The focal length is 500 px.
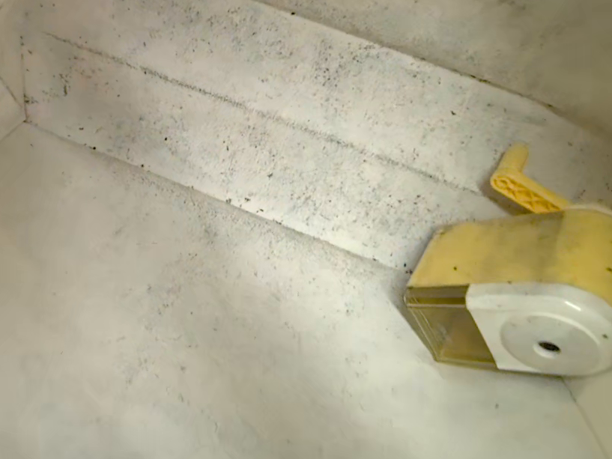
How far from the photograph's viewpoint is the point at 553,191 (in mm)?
290

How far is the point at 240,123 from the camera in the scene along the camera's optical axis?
0.924 ft

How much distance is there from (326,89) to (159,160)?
9.5 centimetres

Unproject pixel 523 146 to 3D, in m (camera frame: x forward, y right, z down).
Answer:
(0.297, 0.102, -0.037)

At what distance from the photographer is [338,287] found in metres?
0.29

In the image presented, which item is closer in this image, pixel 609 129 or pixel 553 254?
pixel 553 254

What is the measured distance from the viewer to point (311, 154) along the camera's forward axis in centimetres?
29.0

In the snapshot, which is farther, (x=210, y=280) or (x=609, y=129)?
(x=609, y=129)

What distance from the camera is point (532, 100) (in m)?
0.29

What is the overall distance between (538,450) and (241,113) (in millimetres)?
199

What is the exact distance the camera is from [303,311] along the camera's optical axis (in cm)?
27.1

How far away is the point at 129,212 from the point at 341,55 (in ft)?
0.43

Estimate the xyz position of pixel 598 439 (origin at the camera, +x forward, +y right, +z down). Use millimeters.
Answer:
(241, 113, 81)

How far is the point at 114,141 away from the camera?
0.28 m

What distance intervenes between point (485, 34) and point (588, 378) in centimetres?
14.9

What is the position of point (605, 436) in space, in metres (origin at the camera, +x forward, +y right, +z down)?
(0.239, 0.114, 0.079)

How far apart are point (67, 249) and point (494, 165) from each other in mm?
222

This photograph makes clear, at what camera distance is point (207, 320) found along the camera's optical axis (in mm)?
245

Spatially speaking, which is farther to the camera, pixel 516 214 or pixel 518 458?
pixel 516 214

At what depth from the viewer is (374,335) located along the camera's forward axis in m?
0.28

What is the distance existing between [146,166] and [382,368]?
0.16m
